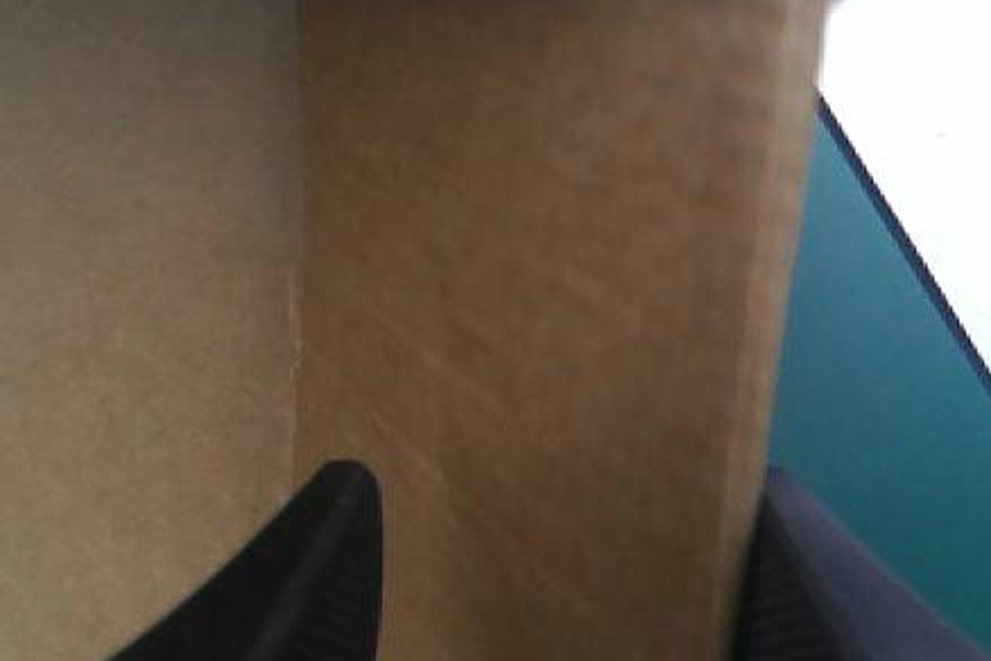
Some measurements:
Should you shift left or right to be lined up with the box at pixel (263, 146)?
The answer is left.
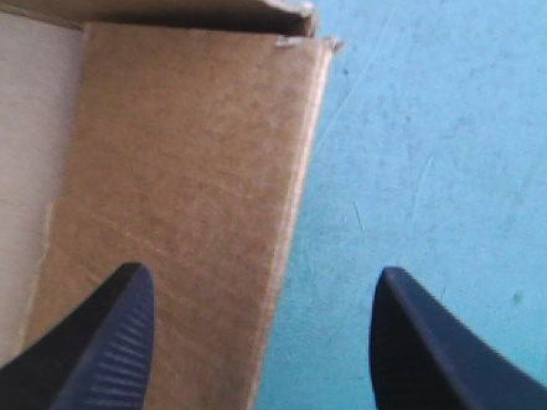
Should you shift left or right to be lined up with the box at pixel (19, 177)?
The answer is left.
